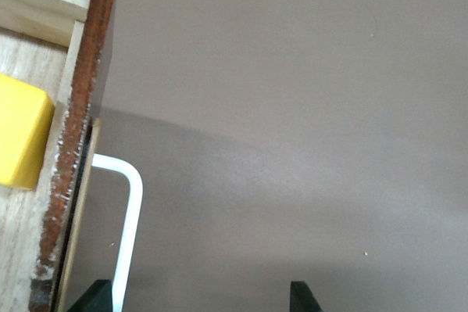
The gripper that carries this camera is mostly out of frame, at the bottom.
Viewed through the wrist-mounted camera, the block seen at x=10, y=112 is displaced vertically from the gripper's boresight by 97 mm up.
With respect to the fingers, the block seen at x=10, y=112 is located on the left.
